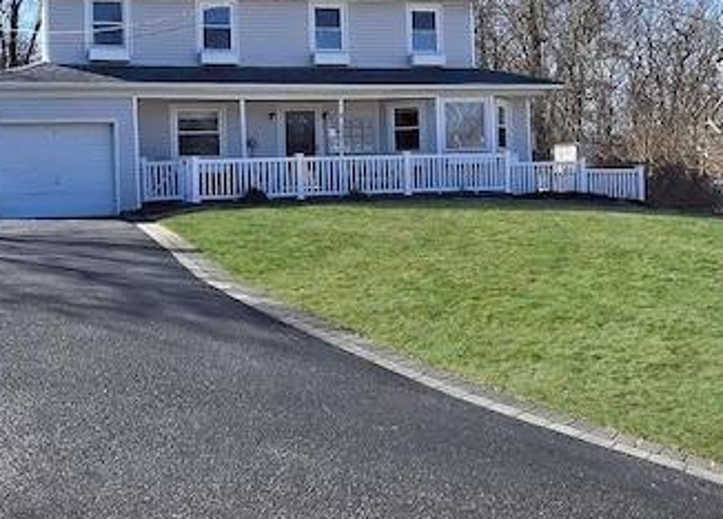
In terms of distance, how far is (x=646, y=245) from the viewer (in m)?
12.3

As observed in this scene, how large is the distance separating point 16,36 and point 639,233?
33743mm

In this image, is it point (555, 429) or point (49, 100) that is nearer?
point (555, 429)

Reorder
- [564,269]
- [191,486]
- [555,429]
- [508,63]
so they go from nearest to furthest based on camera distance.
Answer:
[191,486], [555,429], [564,269], [508,63]

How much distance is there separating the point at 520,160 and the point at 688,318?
14.7m

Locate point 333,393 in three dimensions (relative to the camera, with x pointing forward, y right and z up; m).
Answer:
(6.14, -0.20, -0.90)

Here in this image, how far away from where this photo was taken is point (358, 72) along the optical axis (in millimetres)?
22276

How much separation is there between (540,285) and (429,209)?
6.70 metres

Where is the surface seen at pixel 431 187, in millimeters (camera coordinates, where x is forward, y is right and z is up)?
(20496, 1613, 1699)

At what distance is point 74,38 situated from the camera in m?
20.4

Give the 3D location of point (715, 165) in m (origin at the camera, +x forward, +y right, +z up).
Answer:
(24.44, 9.67, 2.62)

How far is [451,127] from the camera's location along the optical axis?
2240 centimetres

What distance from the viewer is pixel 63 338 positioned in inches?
273

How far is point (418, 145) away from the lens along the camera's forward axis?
22611 mm

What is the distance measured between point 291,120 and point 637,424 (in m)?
17.0

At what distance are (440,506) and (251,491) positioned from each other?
3.07ft

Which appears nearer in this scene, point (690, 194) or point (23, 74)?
point (23, 74)

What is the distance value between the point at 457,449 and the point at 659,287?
16.8 feet

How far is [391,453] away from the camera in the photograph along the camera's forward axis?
16.8 feet

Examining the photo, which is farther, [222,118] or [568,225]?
[222,118]

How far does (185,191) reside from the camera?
1896 cm

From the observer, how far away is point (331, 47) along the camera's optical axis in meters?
22.5

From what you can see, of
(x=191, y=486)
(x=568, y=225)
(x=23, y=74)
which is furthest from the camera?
(x=23, y=74)
